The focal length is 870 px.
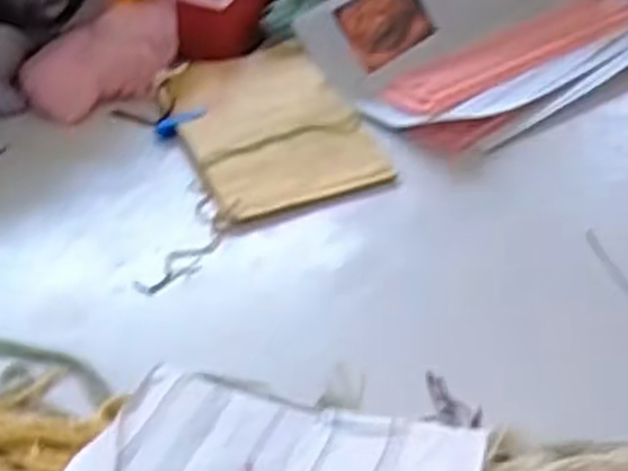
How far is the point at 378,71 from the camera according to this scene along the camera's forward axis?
0.828 m

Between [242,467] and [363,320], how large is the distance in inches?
6.50

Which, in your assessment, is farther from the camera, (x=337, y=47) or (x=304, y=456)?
(x=337, y=47)

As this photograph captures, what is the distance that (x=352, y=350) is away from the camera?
22.82 inches

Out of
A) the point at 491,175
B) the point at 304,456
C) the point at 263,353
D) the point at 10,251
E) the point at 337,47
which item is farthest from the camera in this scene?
the point at 337,47

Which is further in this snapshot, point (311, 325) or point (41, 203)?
point (41, 203)

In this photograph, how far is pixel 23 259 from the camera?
64.5cm

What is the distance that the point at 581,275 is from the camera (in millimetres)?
644

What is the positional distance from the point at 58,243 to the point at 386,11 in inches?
15.14

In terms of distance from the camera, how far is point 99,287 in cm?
61.8

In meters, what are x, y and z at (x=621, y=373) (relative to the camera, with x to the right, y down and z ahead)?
(0.200, 0.090, 0.574)

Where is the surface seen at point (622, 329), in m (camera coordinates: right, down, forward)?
(0.211, 0.064, 0.602)

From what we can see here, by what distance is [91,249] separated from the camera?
0.649 m

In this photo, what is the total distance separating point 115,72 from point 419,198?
308 mm

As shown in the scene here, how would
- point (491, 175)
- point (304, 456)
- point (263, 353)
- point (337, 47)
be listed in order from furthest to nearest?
point (337, 47)
point (491, 175)
point (263, 353)
point (304, 456)

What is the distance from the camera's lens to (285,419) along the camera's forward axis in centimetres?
50.9

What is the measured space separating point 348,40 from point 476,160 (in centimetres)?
18.0

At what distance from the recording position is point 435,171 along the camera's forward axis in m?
0.725

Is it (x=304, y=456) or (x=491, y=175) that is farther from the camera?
(x=491, y=175)

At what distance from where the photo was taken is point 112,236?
659 millimetres

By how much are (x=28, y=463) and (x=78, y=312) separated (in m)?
0.130

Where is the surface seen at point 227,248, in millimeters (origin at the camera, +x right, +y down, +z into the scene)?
(-66, 10, 657)

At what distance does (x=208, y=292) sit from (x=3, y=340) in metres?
0.143
